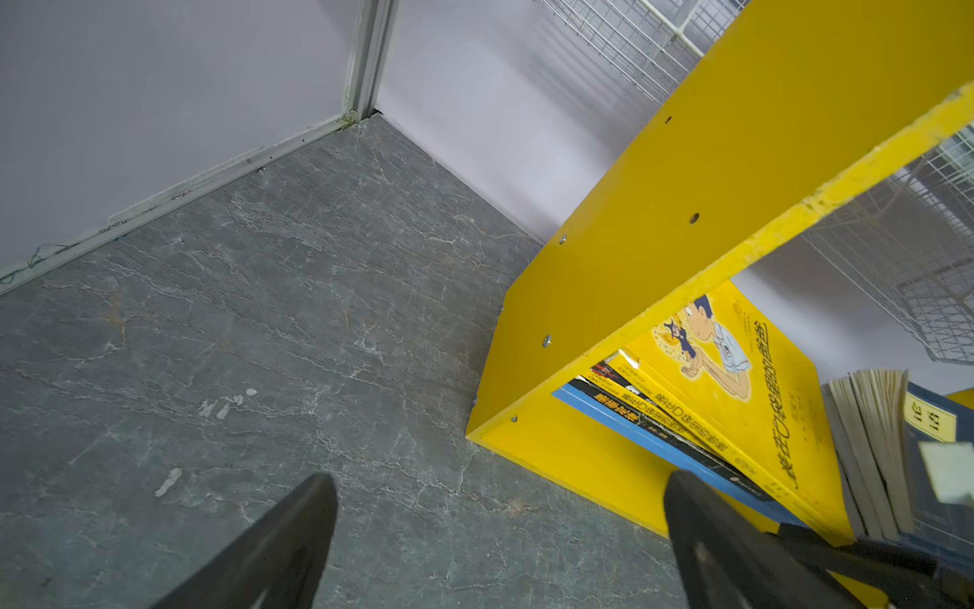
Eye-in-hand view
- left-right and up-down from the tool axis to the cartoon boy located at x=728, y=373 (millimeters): right 175 / down 71
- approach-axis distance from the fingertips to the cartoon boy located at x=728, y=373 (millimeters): 140
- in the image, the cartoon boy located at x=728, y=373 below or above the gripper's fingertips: above
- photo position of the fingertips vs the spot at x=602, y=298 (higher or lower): lower
